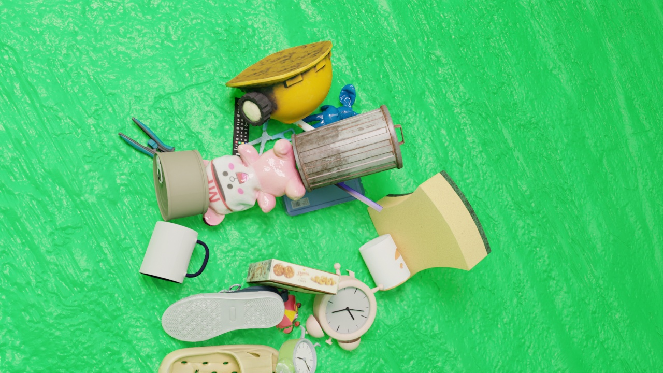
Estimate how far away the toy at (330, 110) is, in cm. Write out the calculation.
Endpoints: (309, 123), (354, 87)
Physical span ≈ 13.7 cm
Span in the image = √((354 - 309)² + (123 - 87)²) = 58 px
Focal length ≈ 480 px
Depth = focal length · physical span / span in the image = 480 · 13.7 / 58 = 113.4 cm
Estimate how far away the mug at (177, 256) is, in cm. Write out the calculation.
Endpoints: (147, 245), (206, 264)
Physical span ≈ 11.4 cm
Span in the image = √((206 - 147)² + (264 - 245)²) = 62 px
Depth = focal length · physical span / span in the image = 480 · 11.4 / 62 = 88.3 cm
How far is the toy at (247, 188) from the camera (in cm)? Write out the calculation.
Endpoints: (203, 216), (305, 190)
Physical span ≈ 20.9 cm
Span in the image = √((305 - 203)² + (216 - 190)²) = 105 px
Depth = focal length · physical span / span in the image = 480 · 20.9 / 105 = 95.5 cm
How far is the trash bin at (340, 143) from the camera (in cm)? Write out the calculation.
Endpoints: (297, 168), (396, 135)
Physical span ≈ 20.8 cm
Span in the image = √((396 - 297)² + (168 - 135)²) = 104 px
Depth = focal length · physical span / span in the image = 480 · 20.8 / 104 = 96.0 cm
